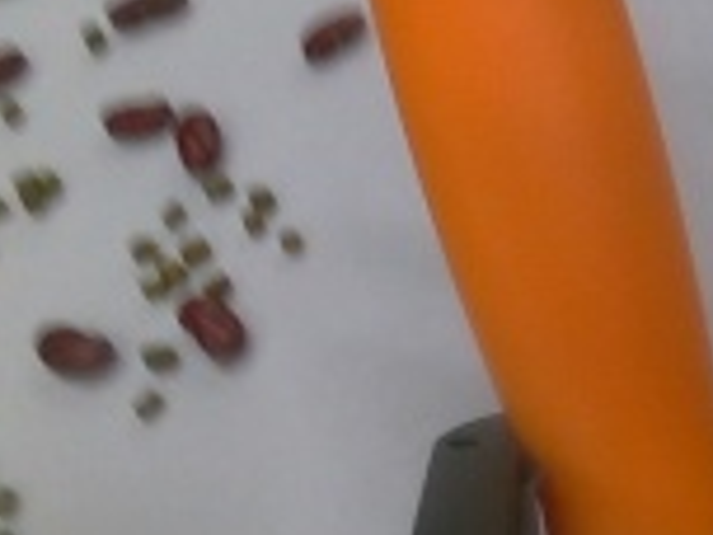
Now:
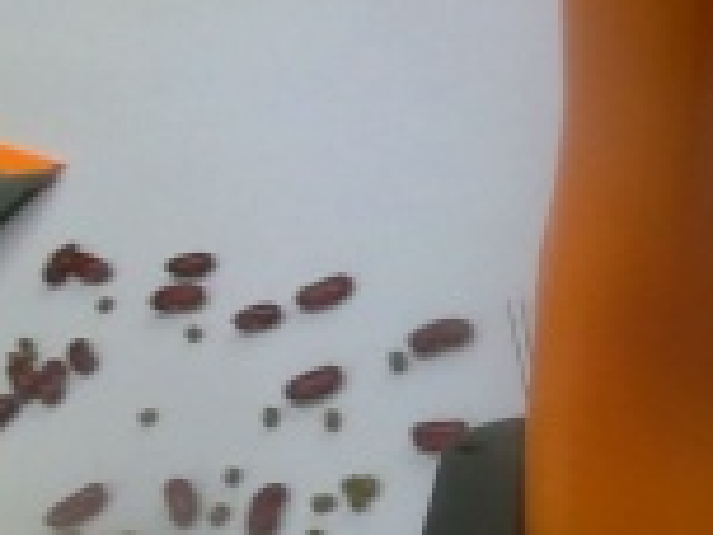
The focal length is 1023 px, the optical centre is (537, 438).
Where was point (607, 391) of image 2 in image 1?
moved
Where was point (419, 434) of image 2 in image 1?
[114, 120]
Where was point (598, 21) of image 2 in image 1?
moved
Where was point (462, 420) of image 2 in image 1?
[167, 103]
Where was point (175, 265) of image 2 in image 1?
out of view
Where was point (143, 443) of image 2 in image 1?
out of view
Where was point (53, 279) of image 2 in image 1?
out of view
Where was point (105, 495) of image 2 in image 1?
out of view
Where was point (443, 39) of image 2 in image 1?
out of view
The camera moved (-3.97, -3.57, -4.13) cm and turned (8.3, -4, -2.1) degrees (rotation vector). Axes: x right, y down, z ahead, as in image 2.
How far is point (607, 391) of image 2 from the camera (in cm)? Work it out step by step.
Match in image 1: it moved, so can't triangulate
Depth by eye ≈ 8.1 cm
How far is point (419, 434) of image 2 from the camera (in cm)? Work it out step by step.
Match in image 1: (114, 120)
Lens distortion: small
With the camera's turn undone = (114, 120) rotated by (-8.3, 4, 2.1) degrees = (217, 269)
Shift in x = 217 - 419 = -202 px
Pixels from centre = 217 - 537 = -320 px
Depth = (focal length × move right - pixels from centre × move ahead) / shift = (1023 × (-3.97) - (-320) × (-4.13)) / (-202) = (-4061.31 - 1321.6) / (-202) = -5382.91 / (-202) = 26.6 cm
